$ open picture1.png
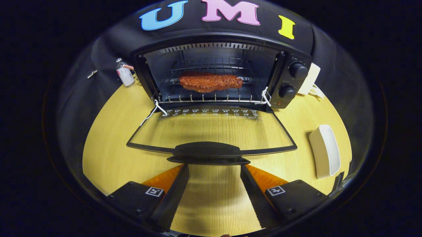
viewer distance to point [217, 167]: 188 mm
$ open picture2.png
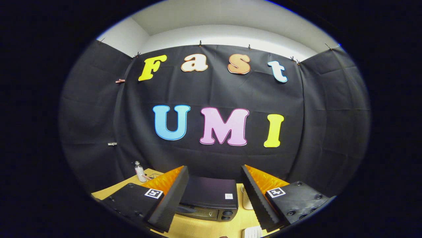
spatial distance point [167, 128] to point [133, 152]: 490 mm
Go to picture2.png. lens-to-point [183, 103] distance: 833 mm
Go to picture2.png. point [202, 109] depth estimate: 825 mm
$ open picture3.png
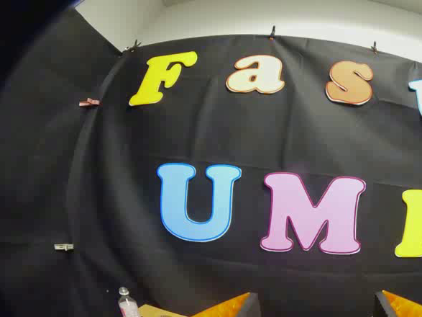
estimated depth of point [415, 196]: 607 mm
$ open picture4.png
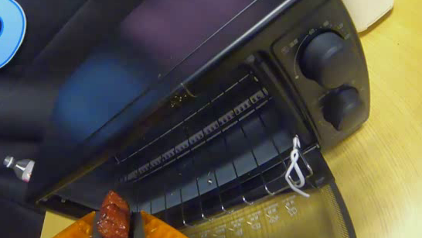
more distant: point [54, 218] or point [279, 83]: point [54, 218]
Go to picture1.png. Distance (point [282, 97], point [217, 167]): 207 mm
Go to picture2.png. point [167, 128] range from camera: 836 mm
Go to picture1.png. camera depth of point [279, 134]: 216 mm
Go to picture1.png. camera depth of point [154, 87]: 203 mm
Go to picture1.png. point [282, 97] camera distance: 187 mm
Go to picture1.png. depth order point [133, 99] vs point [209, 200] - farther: point [133, 99]
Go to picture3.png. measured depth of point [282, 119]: 851 mm
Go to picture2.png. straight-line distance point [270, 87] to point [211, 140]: 728 mm
